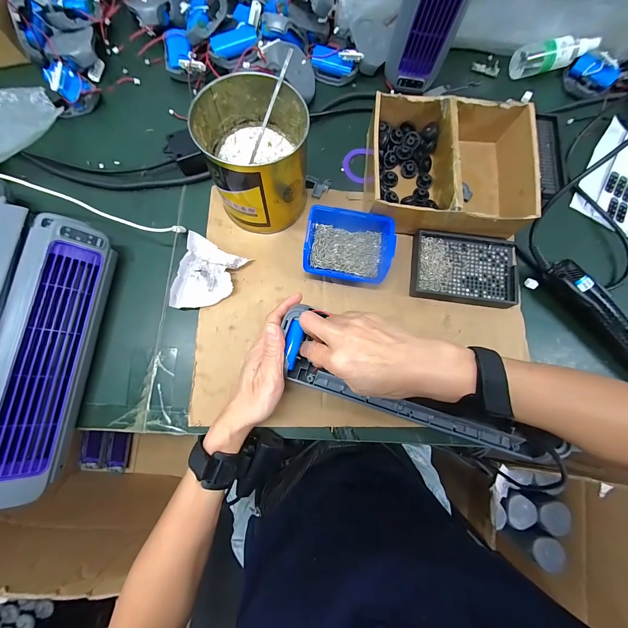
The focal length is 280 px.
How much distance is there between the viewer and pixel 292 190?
334mm

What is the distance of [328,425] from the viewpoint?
0.345m

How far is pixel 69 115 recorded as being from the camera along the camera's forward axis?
1.334 ft

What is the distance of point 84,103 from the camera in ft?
1.327

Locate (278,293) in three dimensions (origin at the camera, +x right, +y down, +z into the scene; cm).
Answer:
(-4.7, -2.7, 37.5)

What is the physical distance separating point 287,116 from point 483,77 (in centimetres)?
37.5

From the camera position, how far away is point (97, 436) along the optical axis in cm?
90.6

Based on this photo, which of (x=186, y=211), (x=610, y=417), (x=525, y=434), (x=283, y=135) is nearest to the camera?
(x=610, y=417)

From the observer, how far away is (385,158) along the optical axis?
0.408 metres

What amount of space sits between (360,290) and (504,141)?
31.0 centimetres

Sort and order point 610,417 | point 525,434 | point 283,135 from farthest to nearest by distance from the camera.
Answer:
point 283,135, point 525,434, point 610,417

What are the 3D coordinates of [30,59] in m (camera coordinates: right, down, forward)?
(-0.420, -0.376, 0.416)

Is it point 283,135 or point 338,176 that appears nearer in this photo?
point 283,135

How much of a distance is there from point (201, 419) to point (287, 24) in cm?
55.0

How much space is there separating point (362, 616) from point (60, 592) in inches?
22.96

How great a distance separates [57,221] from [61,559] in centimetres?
65.0

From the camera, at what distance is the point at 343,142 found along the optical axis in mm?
438

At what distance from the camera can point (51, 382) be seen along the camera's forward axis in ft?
1.003

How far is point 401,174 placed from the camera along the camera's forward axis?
0.418m

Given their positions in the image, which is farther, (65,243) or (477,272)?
(477,272)

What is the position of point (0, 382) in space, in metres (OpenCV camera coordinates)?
(-0.310, 0.068, 0.278)

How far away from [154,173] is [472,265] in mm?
460

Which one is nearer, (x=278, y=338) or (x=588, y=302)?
(x=278, y=338)
